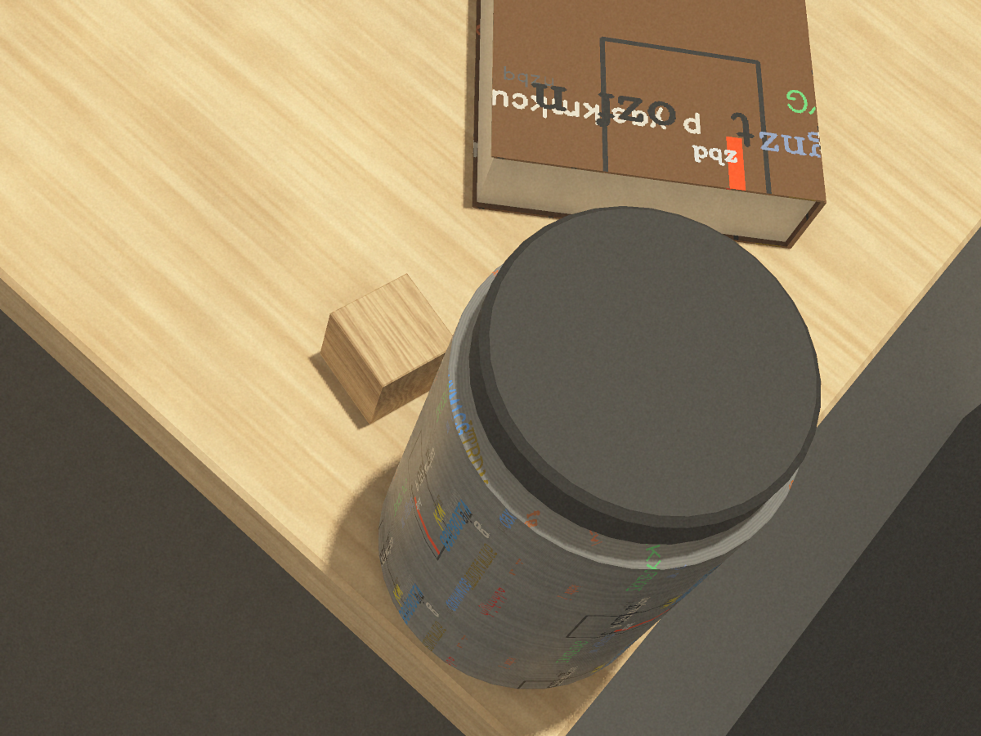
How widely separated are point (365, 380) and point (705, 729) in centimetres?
101.7

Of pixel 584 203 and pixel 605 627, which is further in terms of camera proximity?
pixel 584 203

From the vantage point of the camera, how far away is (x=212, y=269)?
0.479m

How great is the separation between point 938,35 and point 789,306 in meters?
0.294

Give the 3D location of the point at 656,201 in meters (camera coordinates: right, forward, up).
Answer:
(0.058, 0.510, 0.058)

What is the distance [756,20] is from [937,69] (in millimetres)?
98

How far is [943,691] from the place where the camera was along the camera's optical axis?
843 millimetres

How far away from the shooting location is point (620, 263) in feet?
1.135

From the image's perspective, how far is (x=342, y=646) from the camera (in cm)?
134.1

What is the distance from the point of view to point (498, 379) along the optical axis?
0.325 m

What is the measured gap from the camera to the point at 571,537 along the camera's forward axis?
0.332 m

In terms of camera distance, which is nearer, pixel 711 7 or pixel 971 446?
pixel 711 7

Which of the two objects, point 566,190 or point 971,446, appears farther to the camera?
point 971,446

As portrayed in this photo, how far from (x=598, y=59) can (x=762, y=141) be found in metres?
0.064

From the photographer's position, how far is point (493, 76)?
1.633ft

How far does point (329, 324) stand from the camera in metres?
0.454

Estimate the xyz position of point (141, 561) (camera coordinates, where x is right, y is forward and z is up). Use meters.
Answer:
(-0.317, 1.335, -0.176)
